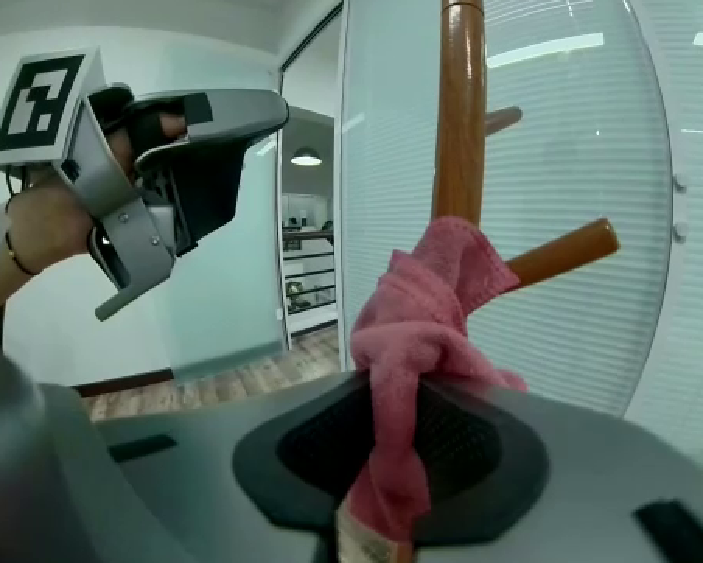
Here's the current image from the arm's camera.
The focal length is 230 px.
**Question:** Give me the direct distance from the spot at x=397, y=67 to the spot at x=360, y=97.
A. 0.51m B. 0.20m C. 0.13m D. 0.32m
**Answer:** B

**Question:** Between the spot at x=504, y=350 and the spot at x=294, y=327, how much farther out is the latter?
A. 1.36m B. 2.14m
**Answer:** A

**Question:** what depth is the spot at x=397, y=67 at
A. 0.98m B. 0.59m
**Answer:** B

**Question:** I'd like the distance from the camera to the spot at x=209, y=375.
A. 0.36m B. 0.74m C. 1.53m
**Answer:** C

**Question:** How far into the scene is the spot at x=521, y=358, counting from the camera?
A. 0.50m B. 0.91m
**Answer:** A

